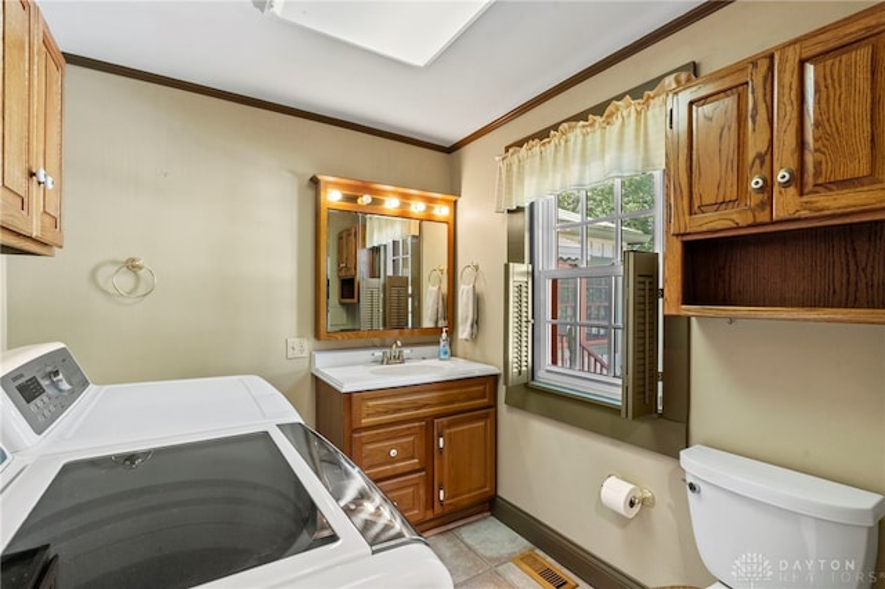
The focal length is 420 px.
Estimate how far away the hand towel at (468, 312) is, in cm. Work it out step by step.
Edges: (467, 284), (467, 340)
Real span ~ 36.1 cm
Span in the image = 340 - 284 = 56 px
Distance = focal length * real span / span in the image = 420 * 36.1 / 56 = 270.8 cm
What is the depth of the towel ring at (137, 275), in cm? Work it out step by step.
Edges: (110, 278), (157, 278)
Real span ~ 22.7 cm
Span in the image = 157 - 110 = 47 px
Distance = focal length * real span / span in the image = 420 * 22.7 / 47 = 202.9 cm
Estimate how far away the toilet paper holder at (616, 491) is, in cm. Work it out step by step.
Edges: (599, 494), (652, 493)
Real span ~ 22.1 cm
Span in the image = sqrt((652 - 599)**2 + (494 - 493)**2) = 53 px
Distance = focal length * real span / span in the image = 420 * 22.1 / 53 = 175.1 cm
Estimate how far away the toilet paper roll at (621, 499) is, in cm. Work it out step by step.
Edges: (600, 486), (641, 507)
Real span ~ 19.0 cm
Span in the image = sqrt((641 - 600)**2 + (507 - 486)**2) = 46 px
Distance = focal length * real span / span in the image = 420 * 19.0 / 46 = 173.5 cm
